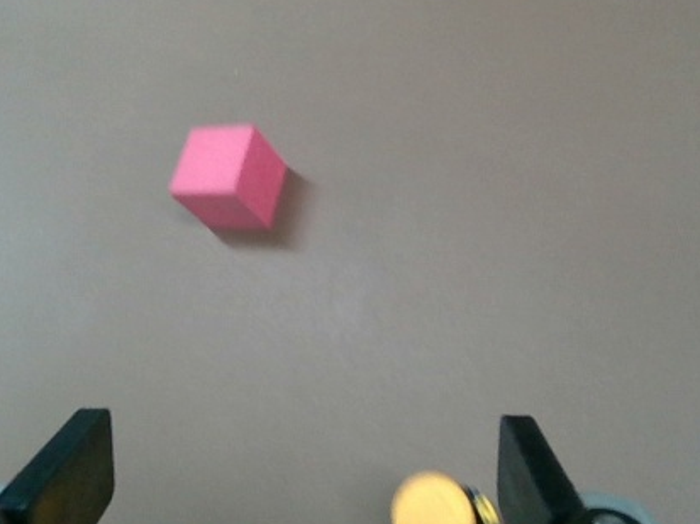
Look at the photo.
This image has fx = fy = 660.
- Before I do anything, I need to know how wide the pink foam cube is. Reply in plain English.
- About 8.1 cm, judging by the image.
- Along the viewing direction, how far away is the pink foam cube? Reply in plain English.
- Roughly 48.2 cm from the viewpoint.
